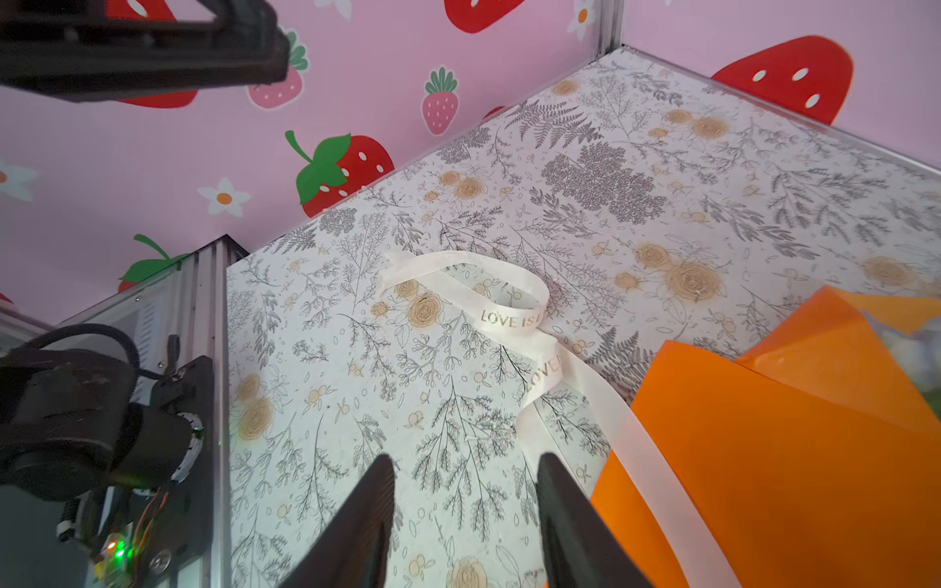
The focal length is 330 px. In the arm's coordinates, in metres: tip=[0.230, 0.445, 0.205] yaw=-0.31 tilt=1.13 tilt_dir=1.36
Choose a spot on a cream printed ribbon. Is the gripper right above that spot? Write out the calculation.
Cream printed ribbon: pixel (507, 325)
Where the gripper would land: (517, 524)
Offset right in the picture ≈ 0.009 m (as if seen from straight overhead; perspective puts the point's pixel left of the landing spot)
Offset up in the picture ≈ 0.139 m
Picture right, in the arm's axes = (cos(yaw), sin(yaw)) = (cos(-0.31), sin(-0.31)) = (0.952, -0.305)
Picture up, in the arm's axes = (-sin(yaw), cos(yaw)) = (0.305, 0.952)
Move = offset right × picture right + offset up × picture up = 0.009 × (0.952, -0.305) + 0.139 × (0.305, 0.952) = (0.051, 0.130) m
Target = tip + move = (0.230, 0.445) + (0.051, 0.130) = (0.281, 0.575) m
Distance to move = √(0.051² + 0.130²) = 0.140 m
Lined up (within 0.02 m)? 0.140 ≥ 0.02, so no
